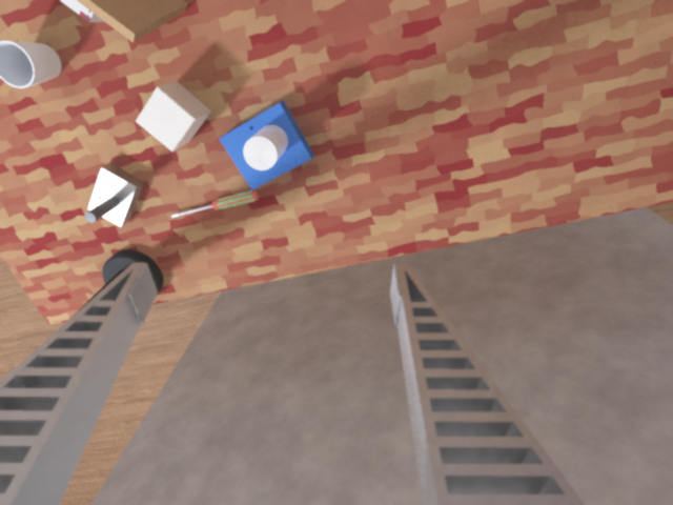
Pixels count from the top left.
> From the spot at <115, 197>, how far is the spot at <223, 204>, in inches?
6.0
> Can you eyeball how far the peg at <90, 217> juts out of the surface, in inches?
2.3
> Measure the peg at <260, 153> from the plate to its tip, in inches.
2.4
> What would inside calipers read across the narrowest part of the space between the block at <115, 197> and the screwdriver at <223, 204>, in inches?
2.1
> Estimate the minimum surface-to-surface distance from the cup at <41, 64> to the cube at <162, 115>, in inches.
4.8
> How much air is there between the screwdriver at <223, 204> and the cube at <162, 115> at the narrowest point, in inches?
3.3
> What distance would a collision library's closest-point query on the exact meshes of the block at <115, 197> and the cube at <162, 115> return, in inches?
3.7
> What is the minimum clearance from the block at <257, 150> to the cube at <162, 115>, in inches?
1.2
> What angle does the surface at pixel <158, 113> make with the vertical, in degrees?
90
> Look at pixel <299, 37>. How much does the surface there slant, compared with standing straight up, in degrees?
90
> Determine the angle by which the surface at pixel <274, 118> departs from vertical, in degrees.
90
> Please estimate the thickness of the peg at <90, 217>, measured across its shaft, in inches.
0.6
